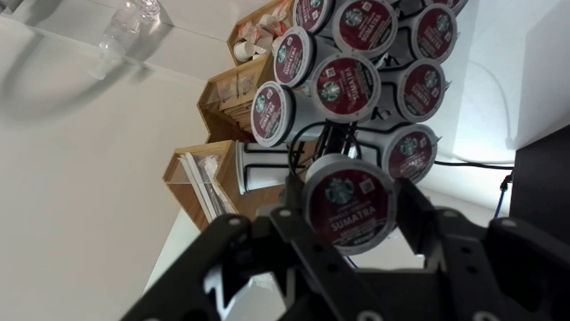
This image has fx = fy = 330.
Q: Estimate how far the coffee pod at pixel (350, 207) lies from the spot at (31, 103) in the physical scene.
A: It comes to 70.6 centimetres.
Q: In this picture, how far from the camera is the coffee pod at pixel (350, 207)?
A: The camera is 15.3 centimetres from the coffee pod at pixel (350, 207).
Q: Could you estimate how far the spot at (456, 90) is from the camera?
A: Looks like 60.4 centimetres.
